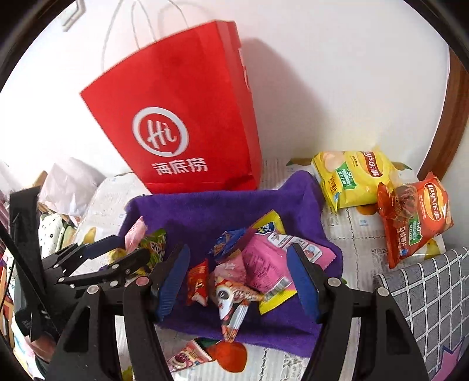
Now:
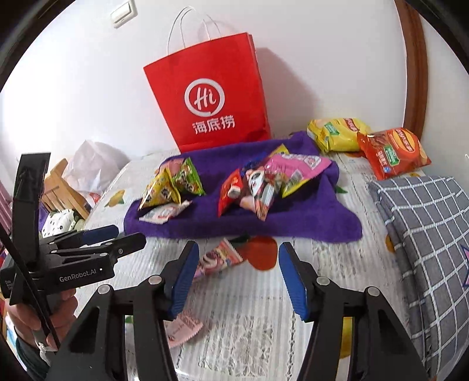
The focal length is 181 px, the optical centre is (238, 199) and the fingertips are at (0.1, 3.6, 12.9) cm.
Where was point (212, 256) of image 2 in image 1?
[180, 359]
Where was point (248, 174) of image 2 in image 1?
[216, 279]
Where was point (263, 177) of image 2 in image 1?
[232, 300]
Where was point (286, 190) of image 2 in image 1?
[266, 304]
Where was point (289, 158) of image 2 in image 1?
[278, 245]
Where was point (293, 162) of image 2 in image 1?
[280, 261]
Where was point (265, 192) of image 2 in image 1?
[235, 316]
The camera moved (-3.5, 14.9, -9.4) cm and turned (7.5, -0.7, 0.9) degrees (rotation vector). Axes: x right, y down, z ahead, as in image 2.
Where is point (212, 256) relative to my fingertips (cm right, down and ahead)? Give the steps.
In image 1: (180, 359)
Lens distortion: too large to triangulate
Depth ~ 21.9 cm
Right of the camera ~ -3.3 cm
Down from the camera ~ 7.2 cm
From the fingertips = (right, down, depth) - fingertips = (-3.3, 7.2, 21.9) - (0.1, 3.6, 12.9) = (-3.4, 3.6, 9.0) cm
Would the fingertips close on that exact spot? no
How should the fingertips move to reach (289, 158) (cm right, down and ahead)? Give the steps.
In image 1: (278, 245)
Lens distortion: small
Without the rotation = (278, 245) rotated by (-7.5, 0.7, -0.9) degrees = (283, 271)
Shift in y = 271 - 158 = 113 px
Pixels from centre = 271 - 199 = 72 px
Depth = (focal length * move down - pixels from centre * move ahead) / shift = (181 * 14.9 - 72 * (-9.4)) / 113 = (2696.9 - (-676.8)) / 113 = 3373.7 / 113 = 29.9 cm
Right of the camera ~ 9.0 cm
Down from the camera ~ -7.2 cm
From the fingertips = (right, down, depth) - fingertips = (9.0, -7.2, 29.9) - (0.1, 3.6, 12.9) = (8.9, -10.8, 17.0) cm
Would the fingertips close on that exact spot? no
